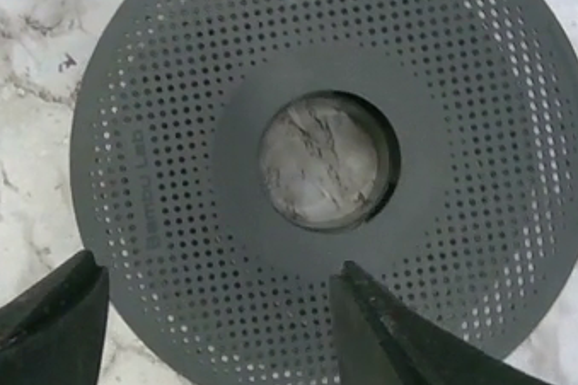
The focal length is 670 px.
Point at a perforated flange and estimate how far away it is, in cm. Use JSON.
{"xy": [372, 2], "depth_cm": 25.2}
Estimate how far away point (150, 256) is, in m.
0.257
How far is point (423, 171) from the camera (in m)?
0.252
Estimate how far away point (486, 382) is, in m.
0.080
